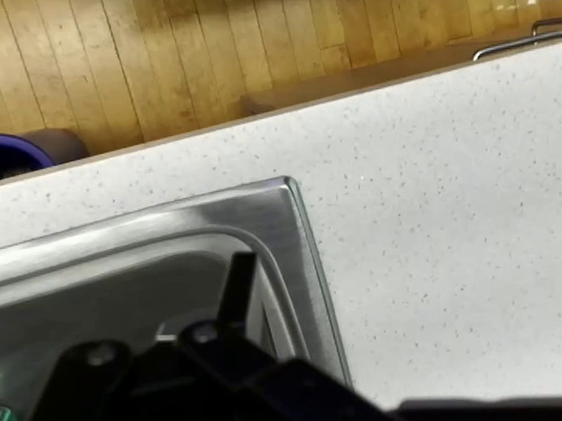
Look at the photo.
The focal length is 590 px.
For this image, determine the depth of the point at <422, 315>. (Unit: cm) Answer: Roughly 46 cm.
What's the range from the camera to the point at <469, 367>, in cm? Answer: Roughly 48 cm.
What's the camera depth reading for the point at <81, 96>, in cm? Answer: Roughly 122 cm.
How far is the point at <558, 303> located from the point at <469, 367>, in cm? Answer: Roughly 9 cm.
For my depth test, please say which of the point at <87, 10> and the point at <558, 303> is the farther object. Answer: The point at <87, 10>.
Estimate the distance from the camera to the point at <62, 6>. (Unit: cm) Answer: Roughly 118 cm.
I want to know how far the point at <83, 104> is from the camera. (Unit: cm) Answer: Roughly 122 cm.
